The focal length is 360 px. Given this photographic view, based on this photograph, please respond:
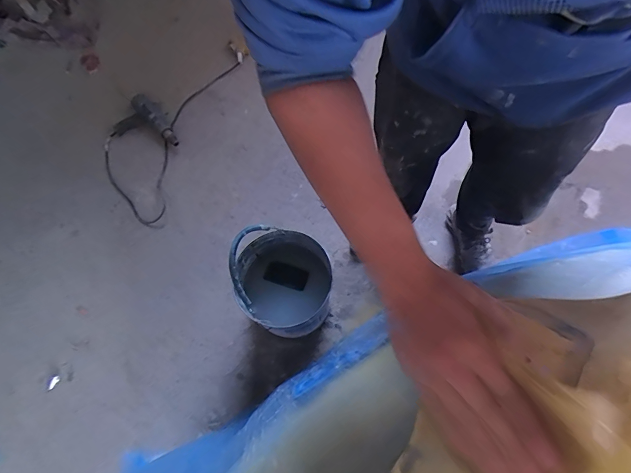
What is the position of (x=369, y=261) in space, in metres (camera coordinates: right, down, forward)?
(0.051, 0.023, 0.344)

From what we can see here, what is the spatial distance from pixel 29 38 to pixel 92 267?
116.9 cm

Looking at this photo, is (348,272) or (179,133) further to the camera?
(179,133)

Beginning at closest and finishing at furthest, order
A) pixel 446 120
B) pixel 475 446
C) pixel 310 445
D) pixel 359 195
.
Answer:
1. pixel 475 446
2. pixel 359 195
3. pixel 310 445
4. pixel 446 120

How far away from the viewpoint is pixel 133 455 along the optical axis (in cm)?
109.7

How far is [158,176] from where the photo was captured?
1478 millimetres

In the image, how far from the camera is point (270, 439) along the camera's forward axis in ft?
2.157

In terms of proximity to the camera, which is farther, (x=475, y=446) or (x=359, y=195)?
(x=359, y=195)

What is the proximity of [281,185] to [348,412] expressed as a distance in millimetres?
1046

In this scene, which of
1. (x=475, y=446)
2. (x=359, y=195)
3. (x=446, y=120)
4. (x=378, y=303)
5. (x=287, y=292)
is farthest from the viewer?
(x=378, y=303)

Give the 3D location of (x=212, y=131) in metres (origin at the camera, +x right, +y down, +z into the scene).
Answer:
(-0.441, -0.451, 1.566)

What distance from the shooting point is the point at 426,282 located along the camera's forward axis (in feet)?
1.061

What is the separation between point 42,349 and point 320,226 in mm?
1055

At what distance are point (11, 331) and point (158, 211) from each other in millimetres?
648

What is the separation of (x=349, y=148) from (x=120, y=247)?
1.315m

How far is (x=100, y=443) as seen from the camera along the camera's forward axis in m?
1.109

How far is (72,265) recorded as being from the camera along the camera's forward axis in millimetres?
1366

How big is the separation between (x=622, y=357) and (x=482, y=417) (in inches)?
4.93

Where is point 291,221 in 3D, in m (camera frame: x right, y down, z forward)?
(-0.095, -0.058, 1.421)

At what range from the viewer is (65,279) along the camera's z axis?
4.396ft

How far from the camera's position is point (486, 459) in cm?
26.9

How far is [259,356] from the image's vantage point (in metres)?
1.250

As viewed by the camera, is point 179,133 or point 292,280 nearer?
point 292,280
